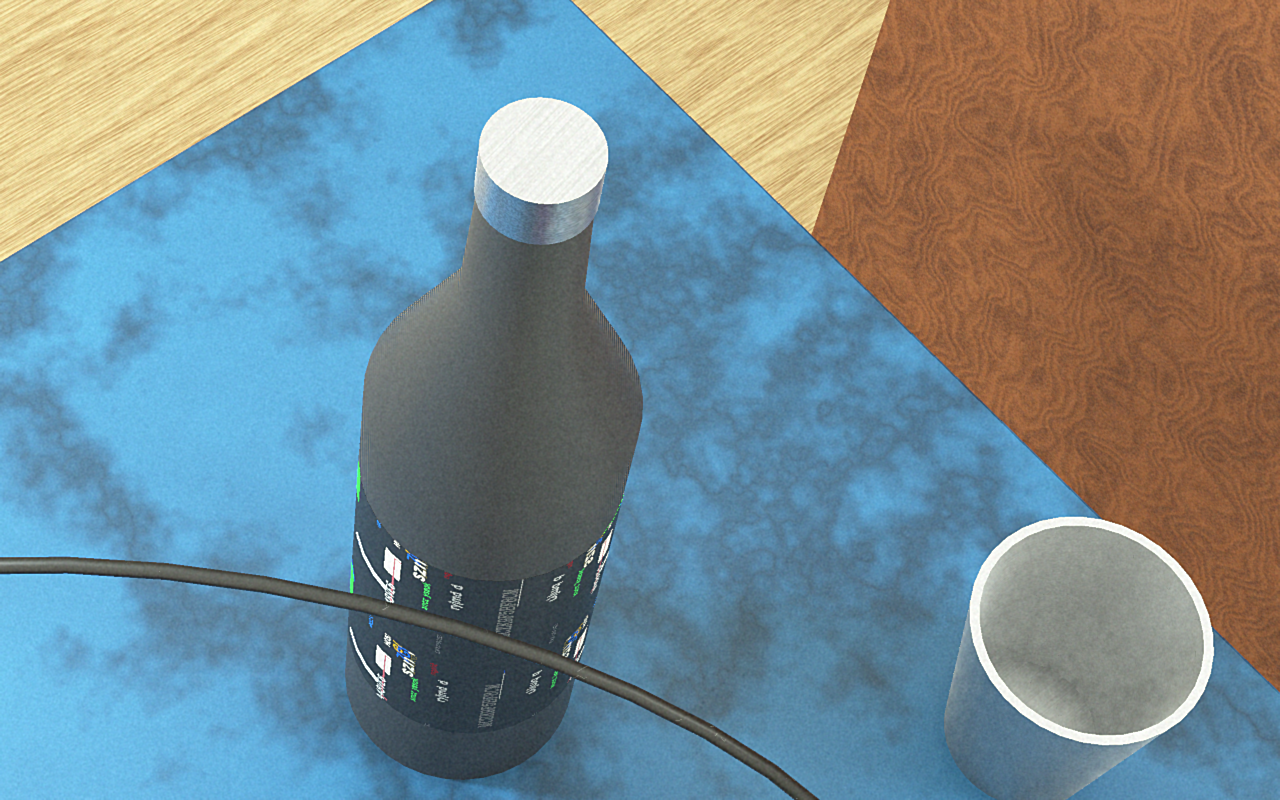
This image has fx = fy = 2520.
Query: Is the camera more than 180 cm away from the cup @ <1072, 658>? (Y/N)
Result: N
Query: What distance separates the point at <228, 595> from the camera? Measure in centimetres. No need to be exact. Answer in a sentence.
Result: From where the picture was taken, the point at <228, 595> is about 84 cm away.
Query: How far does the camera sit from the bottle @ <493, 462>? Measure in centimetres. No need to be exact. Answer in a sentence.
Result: The bottle @ <493, 462> is at a depth of 65 cm.
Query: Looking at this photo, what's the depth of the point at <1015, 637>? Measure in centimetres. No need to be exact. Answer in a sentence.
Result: The distance between the lens and the point at <1015, 637> is 85 cm.
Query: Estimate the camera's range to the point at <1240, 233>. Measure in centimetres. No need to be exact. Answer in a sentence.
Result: The point at <1240, 233> lies at roughly 124 cm from the camera.
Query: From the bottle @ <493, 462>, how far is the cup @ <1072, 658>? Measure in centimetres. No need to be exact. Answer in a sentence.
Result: The bottle @ <493, 462> and the cup @ <1072, 658> are 29 cm apart.
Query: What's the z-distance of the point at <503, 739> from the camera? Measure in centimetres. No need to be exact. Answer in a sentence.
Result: From the lens, the point at <503, 739> is about 80 cm away.
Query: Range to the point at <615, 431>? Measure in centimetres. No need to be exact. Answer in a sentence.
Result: Seen from the camera, the point at <615, 431> lies at a depth of 67 cm.
